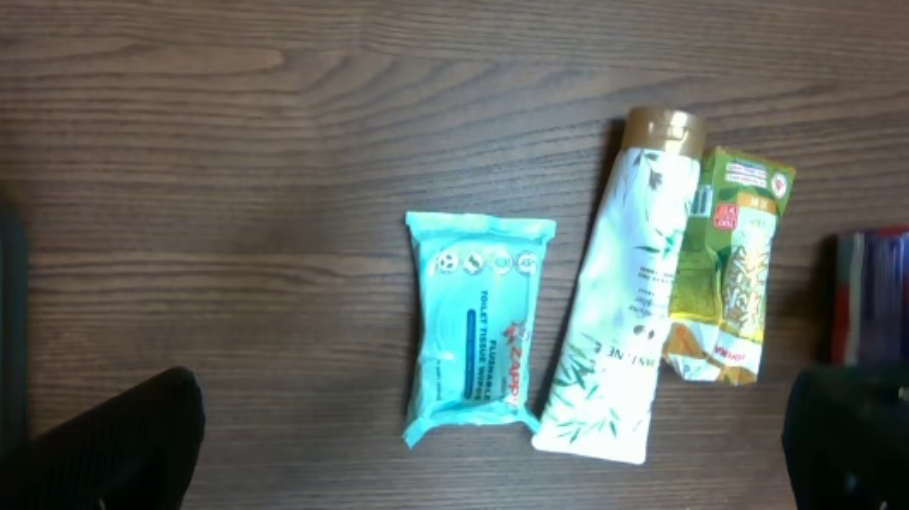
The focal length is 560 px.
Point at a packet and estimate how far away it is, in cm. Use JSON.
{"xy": [478, 252], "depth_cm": 31.7}
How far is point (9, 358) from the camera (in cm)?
27.8
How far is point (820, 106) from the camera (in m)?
0.385
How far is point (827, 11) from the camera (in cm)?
39.3
